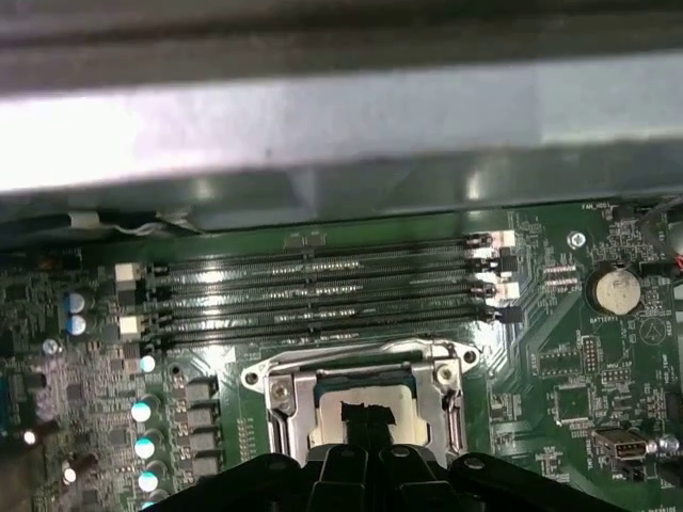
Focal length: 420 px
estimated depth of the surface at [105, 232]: 16 cm
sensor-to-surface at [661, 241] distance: 19 cm
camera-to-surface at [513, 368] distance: 19 cm
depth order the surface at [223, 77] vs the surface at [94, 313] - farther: the surface at [94, 313]
